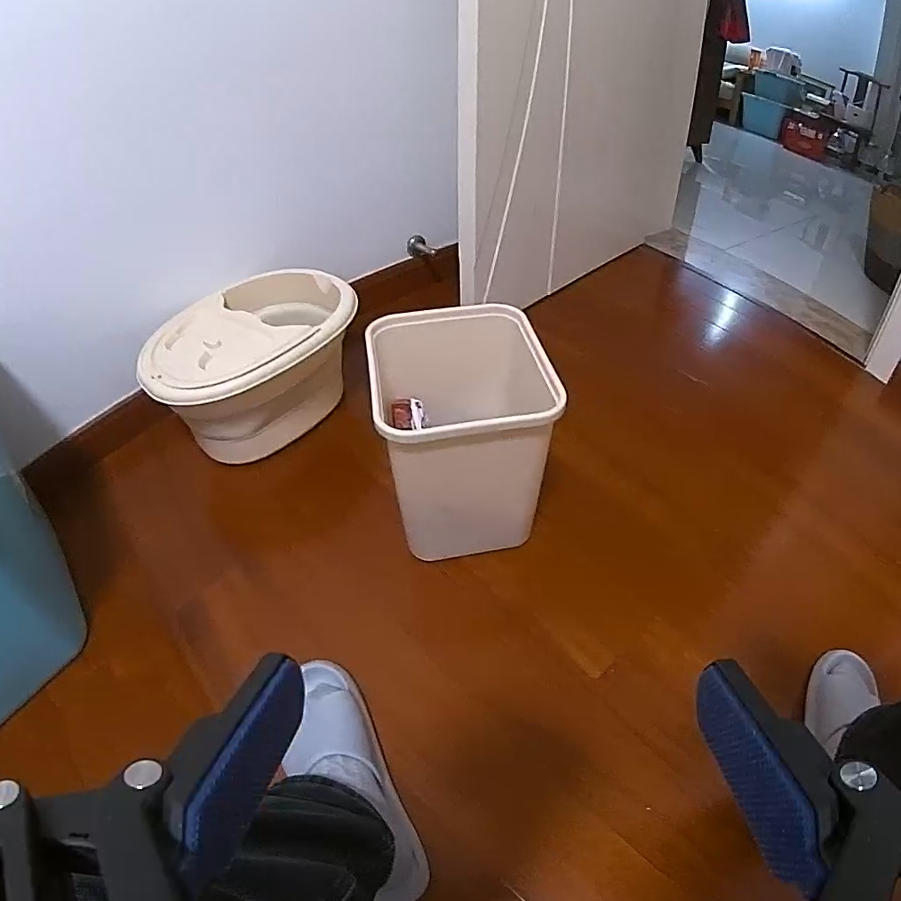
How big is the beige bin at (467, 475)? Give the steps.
Actual size ≈ 32.4 cm
Edge pixels: (453, 307), (493, 549)
Size in the image = √((493 - 453)² + (549 - 307)²) = 245 px
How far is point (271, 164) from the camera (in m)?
0.788
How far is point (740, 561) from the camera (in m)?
0.704
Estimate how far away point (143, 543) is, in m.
0.717
